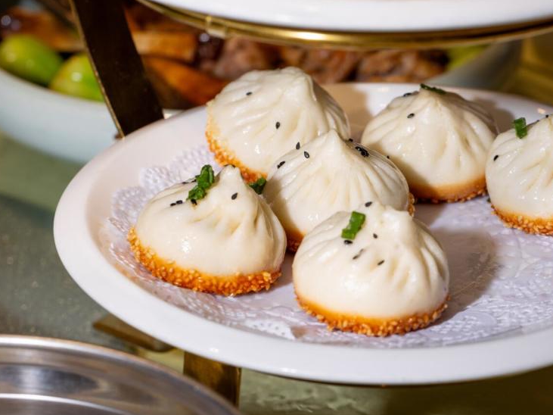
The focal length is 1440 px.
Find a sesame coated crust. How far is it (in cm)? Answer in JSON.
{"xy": [198, 276], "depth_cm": 50.6}
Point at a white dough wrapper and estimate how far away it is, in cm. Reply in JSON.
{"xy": [213, 229], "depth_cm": 50.9}
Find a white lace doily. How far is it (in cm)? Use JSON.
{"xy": [466, 235], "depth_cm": 55.5}
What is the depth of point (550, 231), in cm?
54.5
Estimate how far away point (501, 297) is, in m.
0.511
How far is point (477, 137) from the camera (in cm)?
57.9
